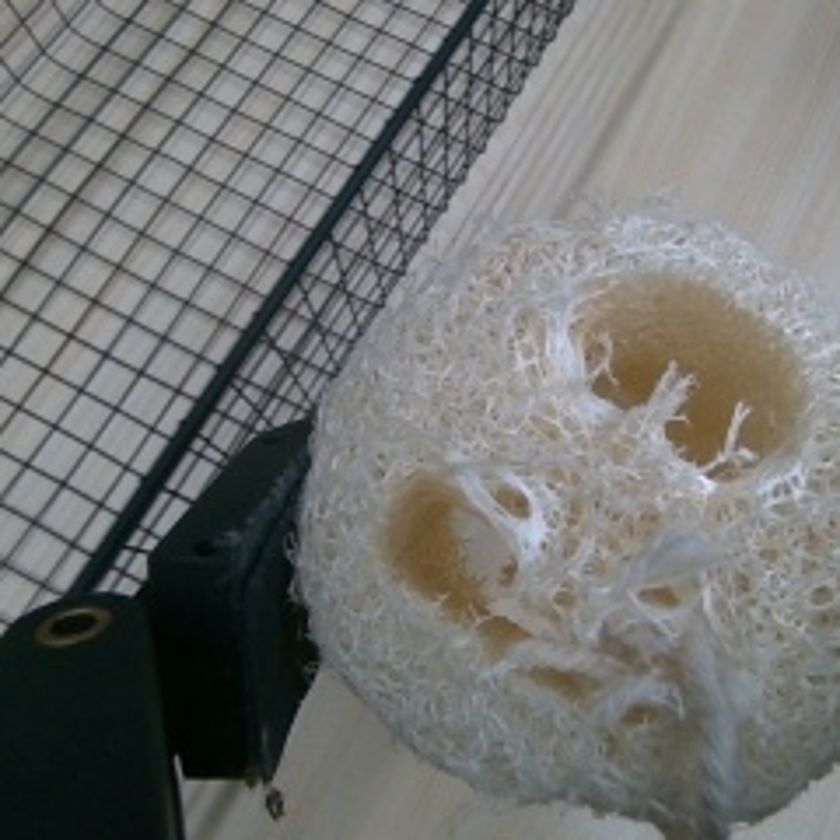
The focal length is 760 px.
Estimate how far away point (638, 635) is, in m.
0.057
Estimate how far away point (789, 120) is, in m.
0.270
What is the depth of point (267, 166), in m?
0.250
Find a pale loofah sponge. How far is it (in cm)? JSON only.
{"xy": [607, 537], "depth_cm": 6.0}
